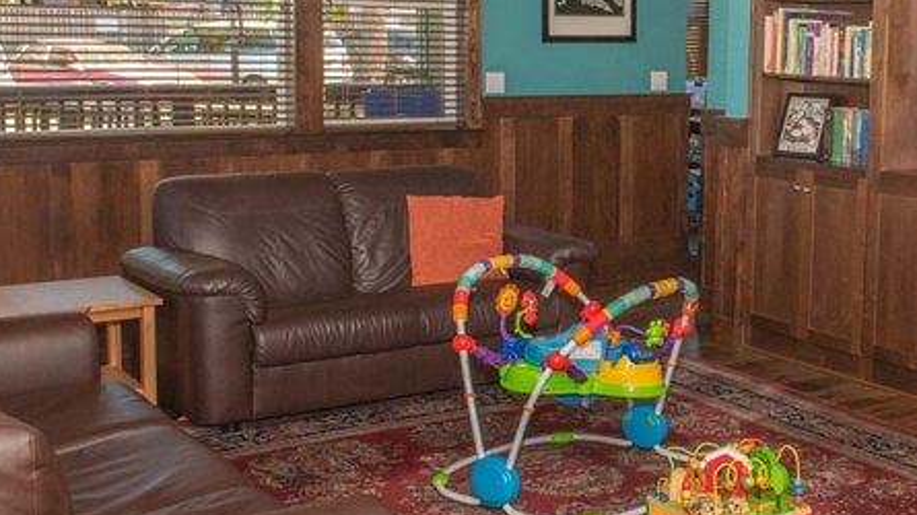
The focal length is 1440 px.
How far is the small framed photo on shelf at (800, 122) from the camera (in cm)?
657.8
